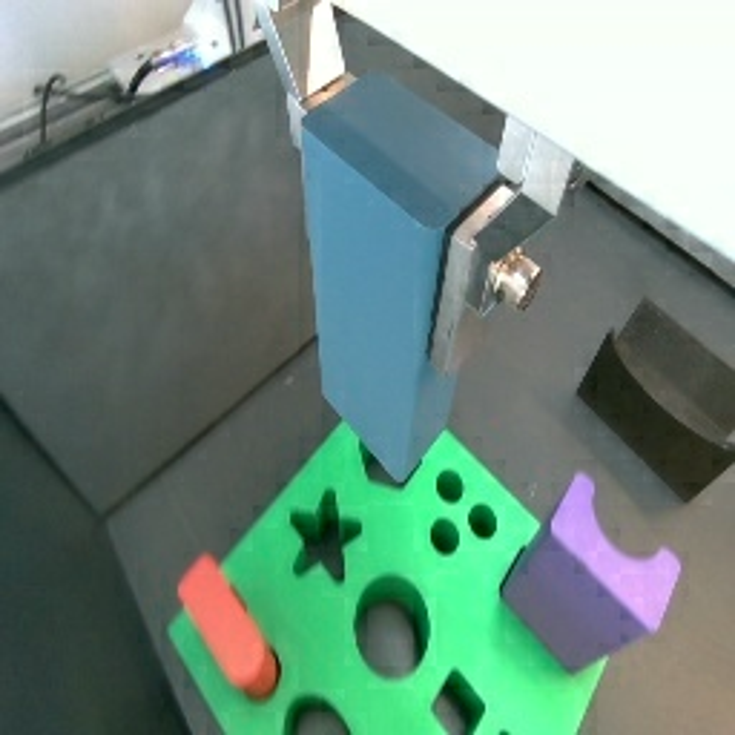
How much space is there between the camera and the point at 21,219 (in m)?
0.347

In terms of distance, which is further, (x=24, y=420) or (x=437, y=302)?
(x=24, y=420)

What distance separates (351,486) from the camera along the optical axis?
35.7 cm

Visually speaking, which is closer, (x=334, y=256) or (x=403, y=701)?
(x=334, y=256)

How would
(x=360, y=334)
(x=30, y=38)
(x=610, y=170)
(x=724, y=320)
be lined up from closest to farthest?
(x=610, y=170) < (x=360, y=334) < (x=724, y=320) < (x=30, y=38)

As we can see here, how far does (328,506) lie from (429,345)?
0.833 feet

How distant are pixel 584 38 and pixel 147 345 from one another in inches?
15.82

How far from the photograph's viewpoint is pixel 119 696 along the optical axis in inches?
11.37

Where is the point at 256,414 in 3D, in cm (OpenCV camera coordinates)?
(-10.0, 3.3, 44.4)

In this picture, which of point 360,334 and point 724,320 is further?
point 724,320

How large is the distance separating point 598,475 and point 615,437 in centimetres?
4.0

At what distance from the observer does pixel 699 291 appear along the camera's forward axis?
0.518 metres

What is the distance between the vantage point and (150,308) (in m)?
0.398

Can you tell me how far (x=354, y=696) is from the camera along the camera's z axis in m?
0.292

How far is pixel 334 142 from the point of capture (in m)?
0.126

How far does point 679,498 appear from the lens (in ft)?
1.333

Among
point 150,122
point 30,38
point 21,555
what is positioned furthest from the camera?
point 30,38

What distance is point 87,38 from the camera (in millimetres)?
714

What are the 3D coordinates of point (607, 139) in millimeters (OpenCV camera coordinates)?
(37, -26, 67)

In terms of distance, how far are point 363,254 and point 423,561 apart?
0.241 metres

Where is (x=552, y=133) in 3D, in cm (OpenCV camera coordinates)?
(3.1, -2.9, 7.2)

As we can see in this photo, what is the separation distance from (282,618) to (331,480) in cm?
8.5

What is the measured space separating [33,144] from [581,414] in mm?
782
